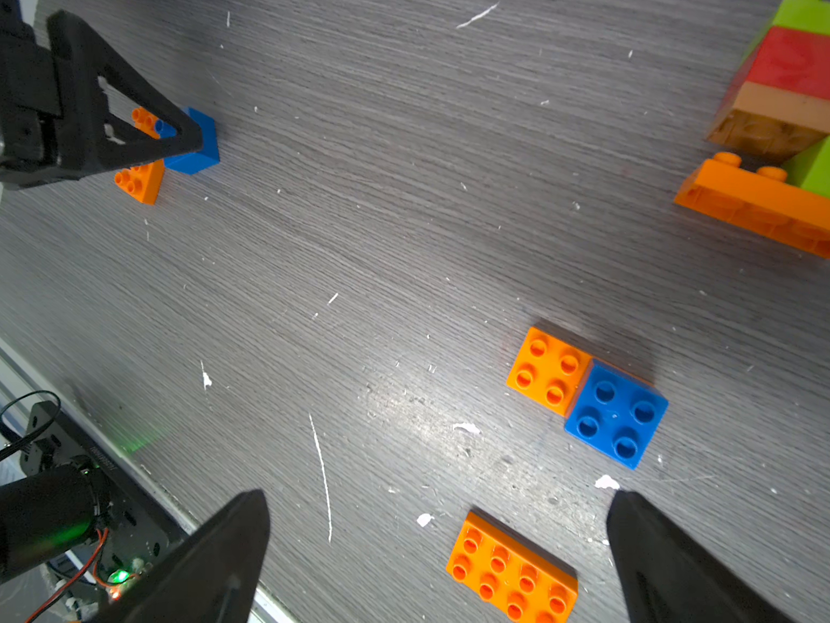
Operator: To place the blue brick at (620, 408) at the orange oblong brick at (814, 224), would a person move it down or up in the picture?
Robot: up
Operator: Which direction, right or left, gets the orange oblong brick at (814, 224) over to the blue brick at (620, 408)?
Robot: left
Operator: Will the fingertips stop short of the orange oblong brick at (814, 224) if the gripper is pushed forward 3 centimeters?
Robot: yes
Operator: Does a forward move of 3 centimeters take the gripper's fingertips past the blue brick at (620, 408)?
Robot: no
